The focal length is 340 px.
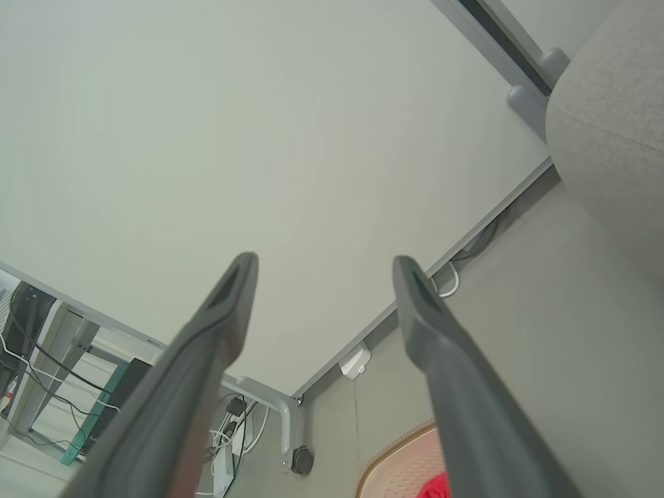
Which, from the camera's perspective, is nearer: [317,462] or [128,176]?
[128,176]

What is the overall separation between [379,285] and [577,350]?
0.413m

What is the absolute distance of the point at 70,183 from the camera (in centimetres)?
67.3

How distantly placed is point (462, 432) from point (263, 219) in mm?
699

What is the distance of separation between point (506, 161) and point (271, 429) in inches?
43.69

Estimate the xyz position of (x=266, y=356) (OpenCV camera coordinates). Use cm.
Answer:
(-18.2, 29.8, 94.0)

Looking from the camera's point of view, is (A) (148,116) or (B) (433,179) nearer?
(A) (148,116)

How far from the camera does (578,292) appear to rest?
573 mm

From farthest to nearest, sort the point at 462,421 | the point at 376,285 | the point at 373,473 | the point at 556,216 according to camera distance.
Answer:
1. the point at 376,285
2. the point at 556,216
3. the point at 373,473
4. the point at 462,421

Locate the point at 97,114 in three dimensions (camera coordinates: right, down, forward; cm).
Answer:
(-43.4, -24.8, 61.0)

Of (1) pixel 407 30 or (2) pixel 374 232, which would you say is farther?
(2) pixel 374 232

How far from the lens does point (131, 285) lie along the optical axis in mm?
803

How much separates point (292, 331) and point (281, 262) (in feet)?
0.710

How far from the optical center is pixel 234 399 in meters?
1.417

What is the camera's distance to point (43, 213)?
0.703 m

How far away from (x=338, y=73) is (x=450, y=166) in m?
0.285

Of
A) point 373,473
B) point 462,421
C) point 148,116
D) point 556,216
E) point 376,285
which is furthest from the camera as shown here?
point 376,285

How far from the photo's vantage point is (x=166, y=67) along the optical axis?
0.579m

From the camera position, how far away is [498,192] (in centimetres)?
72.3

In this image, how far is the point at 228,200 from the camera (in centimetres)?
70.7

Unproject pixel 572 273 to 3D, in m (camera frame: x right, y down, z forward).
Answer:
(0.427, 0.043, 0.601)

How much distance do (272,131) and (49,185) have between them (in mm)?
474

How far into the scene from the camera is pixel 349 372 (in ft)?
3.110
